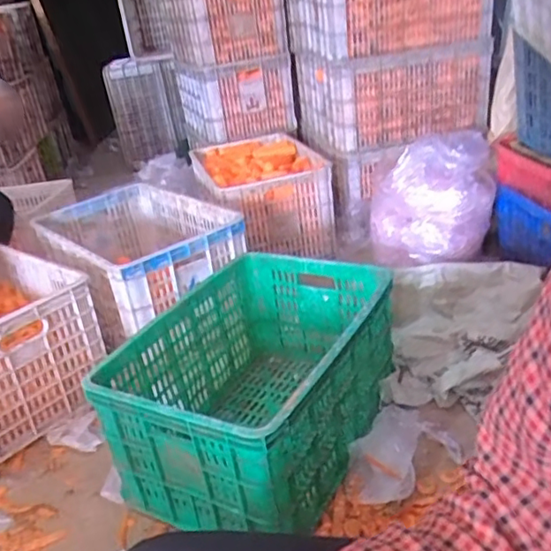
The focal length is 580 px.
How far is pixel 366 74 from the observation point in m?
1.653

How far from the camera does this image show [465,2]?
5.305 ft

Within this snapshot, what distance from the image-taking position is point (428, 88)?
1697 mm

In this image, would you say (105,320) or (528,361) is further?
(105,320)

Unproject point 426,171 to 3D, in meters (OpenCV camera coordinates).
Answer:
(0.325, -0.223, 1.252)

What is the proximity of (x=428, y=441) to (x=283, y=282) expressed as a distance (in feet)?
1.397

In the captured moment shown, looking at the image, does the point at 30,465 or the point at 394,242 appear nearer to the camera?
the point at 30,465

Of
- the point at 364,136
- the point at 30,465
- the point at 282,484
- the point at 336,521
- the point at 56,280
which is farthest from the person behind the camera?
the point at 364,136

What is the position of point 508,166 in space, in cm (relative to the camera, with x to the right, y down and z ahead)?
(50.9, -23.9, 127.5)

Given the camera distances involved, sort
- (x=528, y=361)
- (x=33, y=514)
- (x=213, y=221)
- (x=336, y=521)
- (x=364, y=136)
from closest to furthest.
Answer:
(x=528, y=361), (x=336, y=521), (x=33, y=514), (x=213, y=221), (x=364, y=136)

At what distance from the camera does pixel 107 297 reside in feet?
4.441

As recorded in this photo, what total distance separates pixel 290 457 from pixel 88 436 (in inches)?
20.00

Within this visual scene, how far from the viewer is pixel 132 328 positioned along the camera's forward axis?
1285 millimetres

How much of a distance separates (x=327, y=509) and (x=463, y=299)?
53.8 cm

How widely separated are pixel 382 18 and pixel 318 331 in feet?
3.001

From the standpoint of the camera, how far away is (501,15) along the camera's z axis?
1653 mm

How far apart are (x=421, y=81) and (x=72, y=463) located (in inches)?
53.29

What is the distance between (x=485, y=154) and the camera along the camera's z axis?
1211 mm

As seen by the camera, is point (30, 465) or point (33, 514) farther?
point (30, 465)

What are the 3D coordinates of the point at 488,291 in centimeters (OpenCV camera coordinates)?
(44.1, 3.4, 120.4)

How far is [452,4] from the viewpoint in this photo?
161.7 centimetres

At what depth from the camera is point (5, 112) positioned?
2.635 m

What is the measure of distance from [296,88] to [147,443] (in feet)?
4.706
